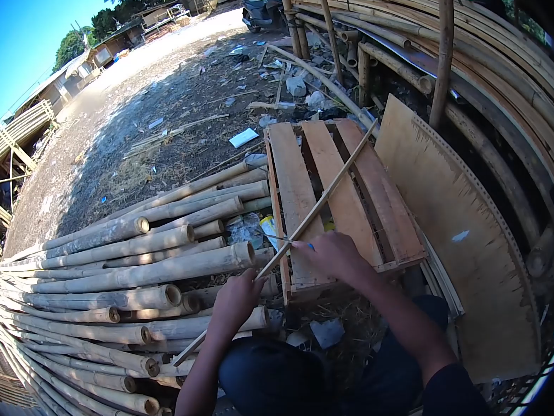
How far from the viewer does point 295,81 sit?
1546mm

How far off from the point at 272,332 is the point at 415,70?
3.909 feet

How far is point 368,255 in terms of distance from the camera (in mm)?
459

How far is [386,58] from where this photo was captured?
0.773 meters

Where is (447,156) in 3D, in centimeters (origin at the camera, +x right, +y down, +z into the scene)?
(59.5, -17.0, 56.6)

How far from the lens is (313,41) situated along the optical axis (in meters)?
2.113

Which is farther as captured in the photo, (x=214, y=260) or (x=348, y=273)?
(x=214, y=260)

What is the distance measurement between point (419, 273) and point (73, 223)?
107.09 inches

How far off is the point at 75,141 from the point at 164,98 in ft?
8.881

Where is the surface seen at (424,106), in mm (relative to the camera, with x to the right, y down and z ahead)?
(968, -640, 1054)

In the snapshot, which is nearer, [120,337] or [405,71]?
[120,337]

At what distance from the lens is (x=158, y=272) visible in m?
0.642

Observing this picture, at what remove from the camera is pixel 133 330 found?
52.8 cm

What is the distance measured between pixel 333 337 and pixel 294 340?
0.442 ft

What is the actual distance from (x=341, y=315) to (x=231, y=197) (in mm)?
684

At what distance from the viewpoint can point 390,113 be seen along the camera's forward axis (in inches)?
31.95

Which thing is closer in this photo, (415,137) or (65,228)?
(415,137)

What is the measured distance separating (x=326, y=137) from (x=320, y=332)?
0.668 meters

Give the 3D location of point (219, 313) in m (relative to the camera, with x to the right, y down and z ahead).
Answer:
(-0.096, 0.184, 0.335)

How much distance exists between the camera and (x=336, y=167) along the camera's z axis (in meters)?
0.619

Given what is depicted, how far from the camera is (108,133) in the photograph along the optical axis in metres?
2.359

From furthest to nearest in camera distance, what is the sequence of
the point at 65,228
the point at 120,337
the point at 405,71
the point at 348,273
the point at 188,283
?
the point at 65,228 > the point at 188,283 > the point at 405,71 > the point at 120,337 > the point at 348,273

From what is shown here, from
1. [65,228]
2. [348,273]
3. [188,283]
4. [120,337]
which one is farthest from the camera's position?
[65,228]
